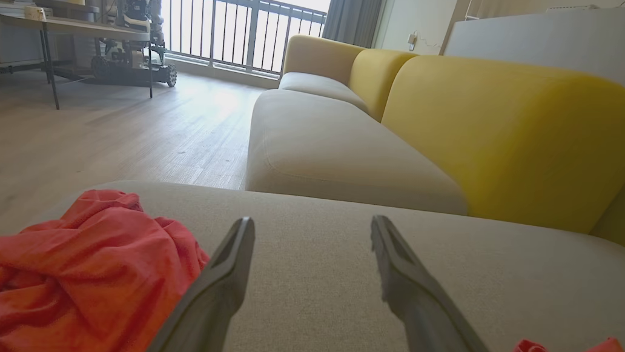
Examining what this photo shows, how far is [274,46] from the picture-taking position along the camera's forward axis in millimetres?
3758

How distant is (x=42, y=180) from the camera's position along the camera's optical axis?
1.017 meters

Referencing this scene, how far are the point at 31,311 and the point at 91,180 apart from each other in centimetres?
109.3

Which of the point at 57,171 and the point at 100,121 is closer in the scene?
the point at 57,171

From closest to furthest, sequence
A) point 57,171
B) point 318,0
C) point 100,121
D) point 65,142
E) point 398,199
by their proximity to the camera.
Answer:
point 398,199 < point 57,171 < point 65,142 < point 100,121 < point 318,0

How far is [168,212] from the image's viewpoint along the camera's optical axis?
36.9 centimetres

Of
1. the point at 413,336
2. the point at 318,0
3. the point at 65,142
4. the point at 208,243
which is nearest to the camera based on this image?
the point at 413,336

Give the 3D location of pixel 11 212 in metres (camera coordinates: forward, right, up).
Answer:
(0.841, -0.905, -0.108)

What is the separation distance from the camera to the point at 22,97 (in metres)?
1.732

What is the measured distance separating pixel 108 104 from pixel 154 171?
108.2 centimetres

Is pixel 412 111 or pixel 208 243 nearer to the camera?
pixel 208 243

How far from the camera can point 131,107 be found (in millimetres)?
1978

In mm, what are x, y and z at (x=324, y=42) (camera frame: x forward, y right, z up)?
(2766, 107, 1203)

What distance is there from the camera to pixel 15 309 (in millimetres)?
179

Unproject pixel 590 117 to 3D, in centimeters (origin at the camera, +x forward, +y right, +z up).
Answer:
(63.9, 60.9, 12.8)

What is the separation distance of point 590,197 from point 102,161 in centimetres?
164.5

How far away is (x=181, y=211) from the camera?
0.377 meters

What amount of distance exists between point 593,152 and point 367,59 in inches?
70.81

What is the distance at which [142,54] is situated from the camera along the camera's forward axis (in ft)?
8.466

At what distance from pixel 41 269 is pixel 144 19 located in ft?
9.254

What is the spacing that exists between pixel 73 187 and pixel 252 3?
328.0 centimetres

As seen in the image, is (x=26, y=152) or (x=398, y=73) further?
(x=398, y=73)

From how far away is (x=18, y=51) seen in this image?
6.255 ft
